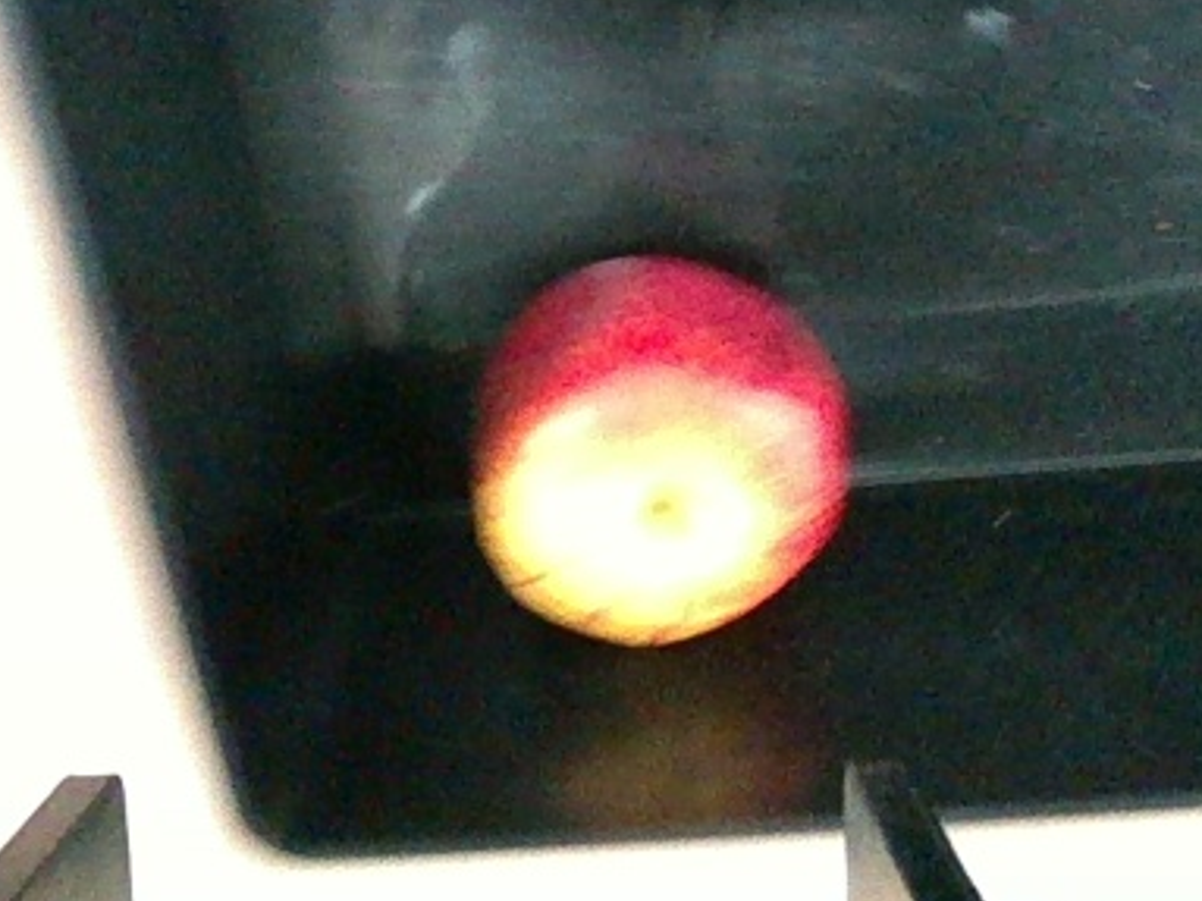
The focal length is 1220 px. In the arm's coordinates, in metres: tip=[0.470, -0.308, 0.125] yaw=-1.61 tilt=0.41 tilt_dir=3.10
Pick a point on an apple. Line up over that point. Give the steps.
Apple: at (663, 409)
Going straight down, the gripper lands at: (514, 486)
Offset right in the picture ≈ 0.027 m
Offset up in the picture ≈ 0.014 m
Picture right, in the arm's axes = (cos(yaw), sin(yaw)) = (cos(-1.61), sin(-1.61)) = (-0.039, -0.999)
Picture up, in the arm's axes = (-sin(yaw), cos(yaw)) = (0.999, -0.039)
Move = offset right * picture right + offset up * picture up = 0.027 * (-0.039, -0.999) + 0.014 * (0.999, -0.039) = (0.013, -0.028) m
New position = tip + move = (0.470, -0.308) + (0.013, -0.028) = (0.483, -0.336) m
Length of the move = sqrt(0.013^2 + (-0.028)^2) = 0.031 m
Lined up already (within 0.02 m)? 0.031 >= 0.02, so no
